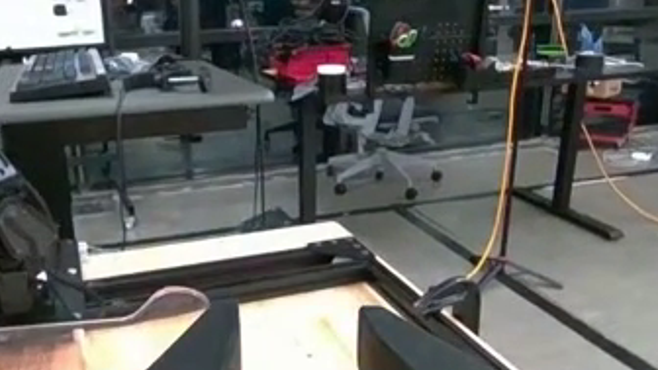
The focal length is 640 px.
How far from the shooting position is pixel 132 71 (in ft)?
3.63

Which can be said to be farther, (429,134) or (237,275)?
(429,134)

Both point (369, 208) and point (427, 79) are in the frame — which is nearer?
point (427, 79)

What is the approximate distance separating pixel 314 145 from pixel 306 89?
357mm

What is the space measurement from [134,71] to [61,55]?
0.24 meters

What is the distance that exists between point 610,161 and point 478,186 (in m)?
1.01

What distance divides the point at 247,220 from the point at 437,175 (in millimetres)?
1159

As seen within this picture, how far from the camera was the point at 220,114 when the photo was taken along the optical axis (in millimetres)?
1013

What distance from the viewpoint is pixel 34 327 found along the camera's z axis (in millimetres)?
545

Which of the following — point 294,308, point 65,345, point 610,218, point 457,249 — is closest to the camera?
point 65,345

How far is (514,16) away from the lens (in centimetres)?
274.6

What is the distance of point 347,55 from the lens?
255.8cm

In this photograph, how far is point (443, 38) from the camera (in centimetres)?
232.8

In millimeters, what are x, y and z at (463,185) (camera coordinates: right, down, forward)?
(744, 4, 3686)

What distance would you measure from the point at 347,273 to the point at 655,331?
6.324ft

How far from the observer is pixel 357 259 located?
0.72m

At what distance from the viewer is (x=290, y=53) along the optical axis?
265.6cm

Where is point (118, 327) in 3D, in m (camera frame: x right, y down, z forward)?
(-0.205, 0.139, 0.591)

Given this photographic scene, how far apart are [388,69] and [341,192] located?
1.35 meters

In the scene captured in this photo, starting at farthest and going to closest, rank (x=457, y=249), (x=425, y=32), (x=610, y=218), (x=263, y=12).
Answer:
1. (x=263, y=12)
2. (x=610, y=218)
3. (x=457, y=249)
4. (x=425, y=32)

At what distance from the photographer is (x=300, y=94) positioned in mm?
2464

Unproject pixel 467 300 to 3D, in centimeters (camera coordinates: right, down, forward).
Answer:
(13.2, 11.3, 62.8)
